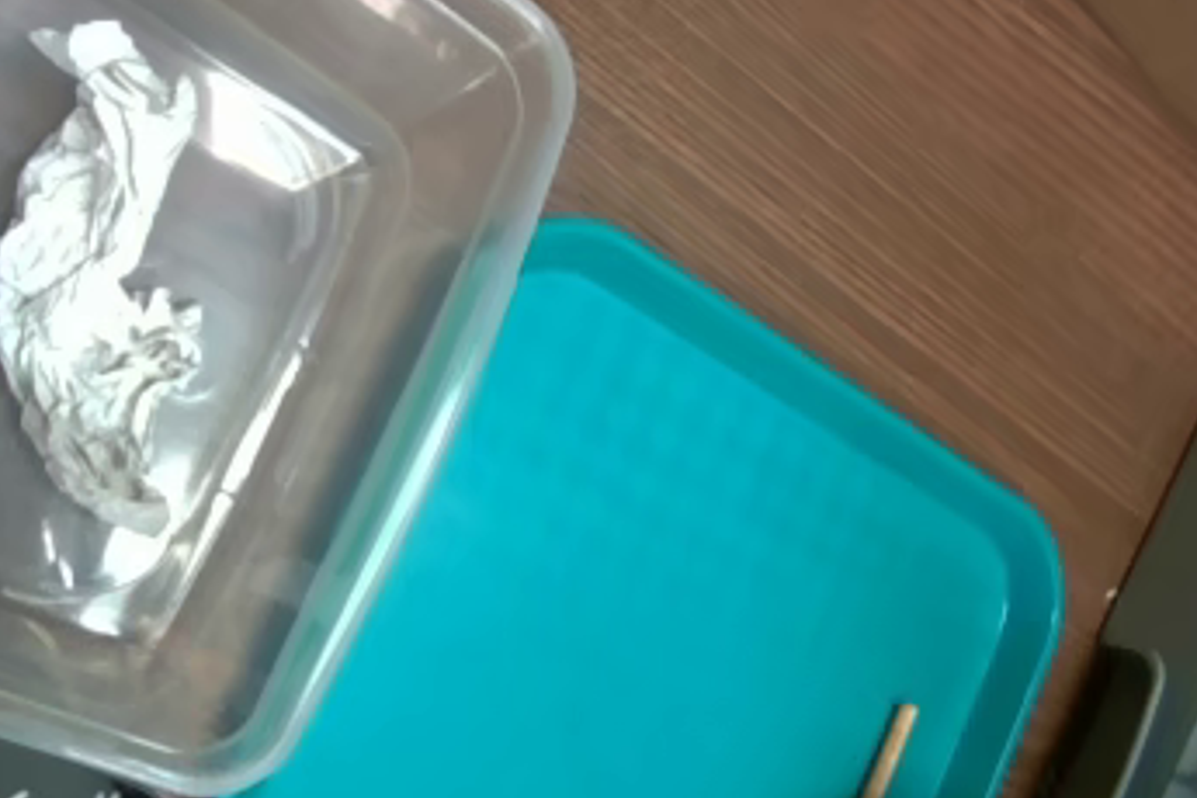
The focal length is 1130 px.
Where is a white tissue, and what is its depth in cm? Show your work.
Pixel: (95, 341)
Edge pixels: (93, 26), (93, 511)
Apparent size = 511 - 26 = 485 px
Actual size ≈ 11.8 cm
Depth = focal length × actual size / apparent size = 1130 × 11.8 / 485 = 27.5 cm
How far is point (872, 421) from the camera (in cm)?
41.3
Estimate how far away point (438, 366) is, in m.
0.245
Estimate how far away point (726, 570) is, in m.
0.407
